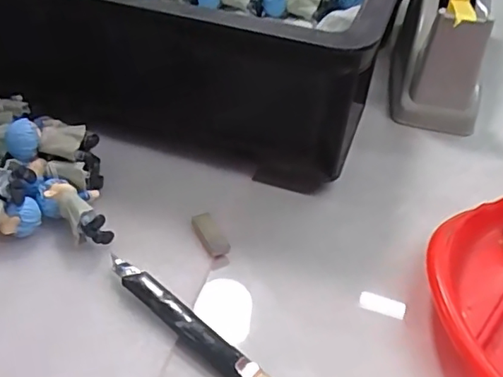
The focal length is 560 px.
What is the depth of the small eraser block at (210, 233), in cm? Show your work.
Opposite edges: (196, 215), (224, 256)
True size ≈ 3.4 cm
Apparent size = √((224 − 196)² + (256 − 215)²) = 50 px
Depth = focal length × true size ÷ apparent size = 560 × 3.4 ÷ 50 = 38.1 cm
